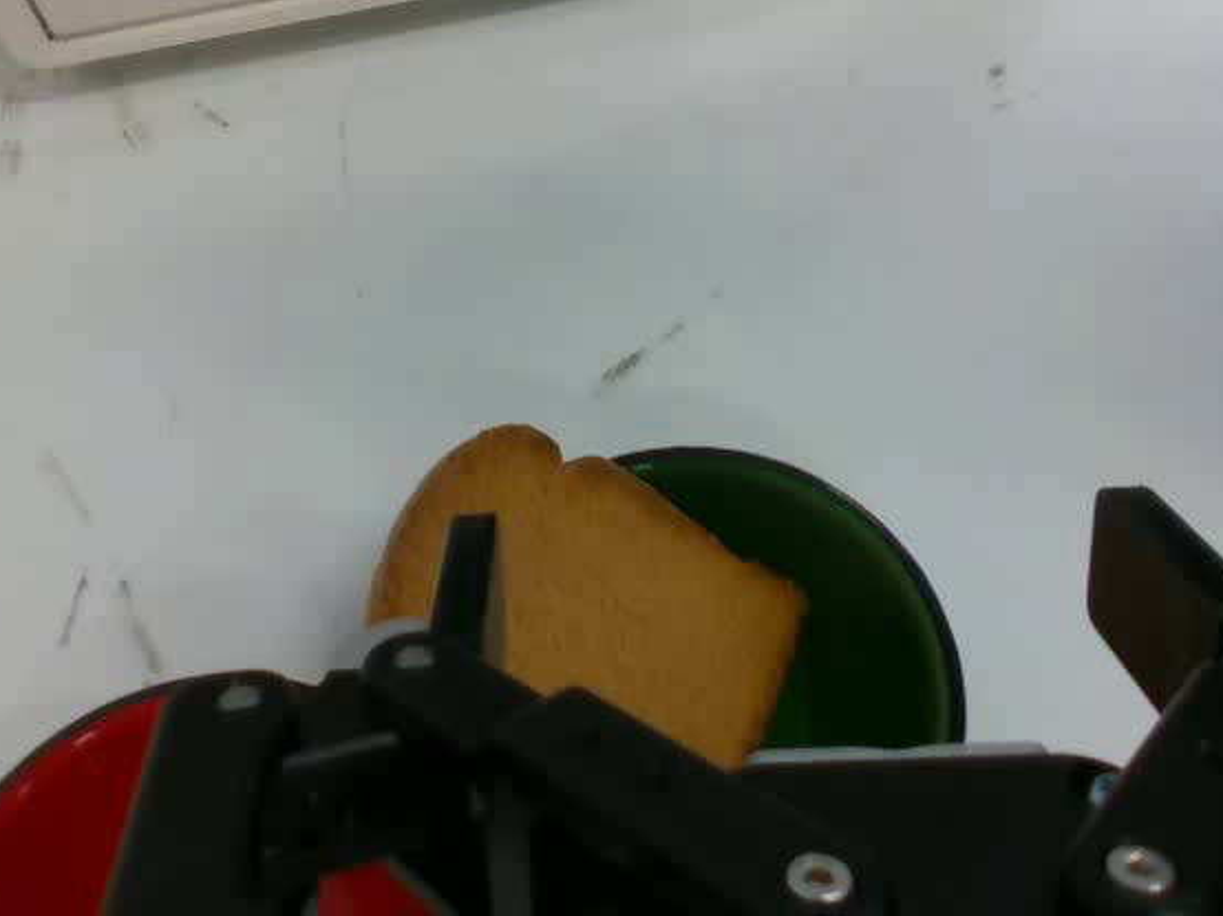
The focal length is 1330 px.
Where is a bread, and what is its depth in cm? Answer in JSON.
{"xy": [632, 608], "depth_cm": 40.7}
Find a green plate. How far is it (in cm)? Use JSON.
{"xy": [877, 672], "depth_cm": 42.1}
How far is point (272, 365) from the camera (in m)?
0.541
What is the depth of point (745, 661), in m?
0.405
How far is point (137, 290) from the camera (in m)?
0.568
